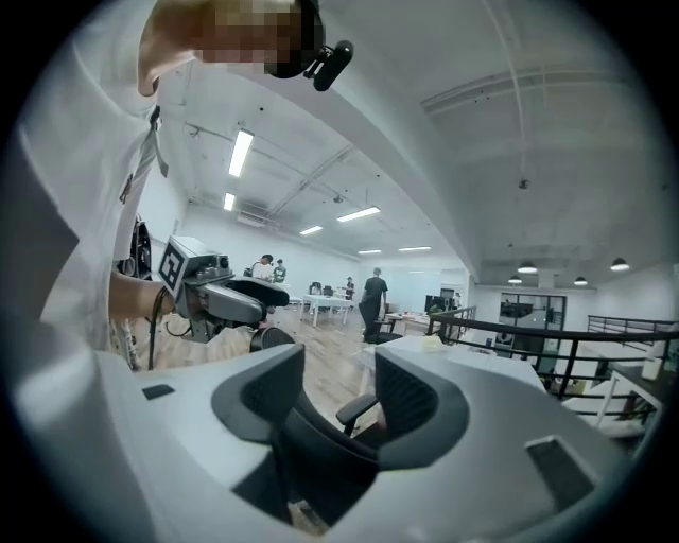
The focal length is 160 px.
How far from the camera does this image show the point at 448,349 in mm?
1193

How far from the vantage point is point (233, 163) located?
2.04 m

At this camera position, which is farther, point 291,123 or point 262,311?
point 291,123

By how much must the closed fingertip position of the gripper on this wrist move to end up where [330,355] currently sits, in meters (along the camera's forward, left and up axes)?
(2.355, 0.159, -1.410)

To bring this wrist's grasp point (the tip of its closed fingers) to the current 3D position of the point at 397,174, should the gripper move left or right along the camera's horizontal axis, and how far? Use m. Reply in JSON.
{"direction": "right", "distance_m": 0.495}

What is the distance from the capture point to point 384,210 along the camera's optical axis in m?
4.53

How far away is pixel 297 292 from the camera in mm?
5838

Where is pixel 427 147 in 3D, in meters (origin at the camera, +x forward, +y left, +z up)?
(1.421, -0.970, 1.346)

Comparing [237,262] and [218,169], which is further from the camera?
[237,262]

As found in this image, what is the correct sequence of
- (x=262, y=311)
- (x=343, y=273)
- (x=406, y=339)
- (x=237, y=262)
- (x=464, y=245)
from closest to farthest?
(x=262, y=311) → (x=406, y=339) → (x=464, y=245) → (x=237, y=262) → (x=343, y=273)

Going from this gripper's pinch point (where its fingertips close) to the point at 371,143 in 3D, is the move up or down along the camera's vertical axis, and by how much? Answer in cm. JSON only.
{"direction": "up", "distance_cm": 92.0}

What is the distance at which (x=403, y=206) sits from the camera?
13.416ft

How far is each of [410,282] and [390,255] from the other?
1.29 m

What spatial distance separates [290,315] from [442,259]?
564.0cm

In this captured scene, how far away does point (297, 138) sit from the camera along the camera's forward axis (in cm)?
215.9

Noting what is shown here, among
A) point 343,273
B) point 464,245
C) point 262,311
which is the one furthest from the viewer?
point 343,273

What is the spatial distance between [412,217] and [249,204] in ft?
17.41

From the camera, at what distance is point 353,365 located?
2.23 metres

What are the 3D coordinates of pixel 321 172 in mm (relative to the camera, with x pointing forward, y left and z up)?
(2953, 373, 1933)

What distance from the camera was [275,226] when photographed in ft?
17.82

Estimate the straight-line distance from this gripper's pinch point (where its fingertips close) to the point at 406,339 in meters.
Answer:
1.59

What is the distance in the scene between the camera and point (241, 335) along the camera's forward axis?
2.43m

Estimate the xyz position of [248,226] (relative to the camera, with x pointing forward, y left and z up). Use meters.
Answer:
(5.021, 3.171, 1.433)

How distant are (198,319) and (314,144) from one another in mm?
3023

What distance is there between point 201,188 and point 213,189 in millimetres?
404

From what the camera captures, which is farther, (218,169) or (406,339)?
(218,169)

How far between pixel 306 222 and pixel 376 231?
9.143ft
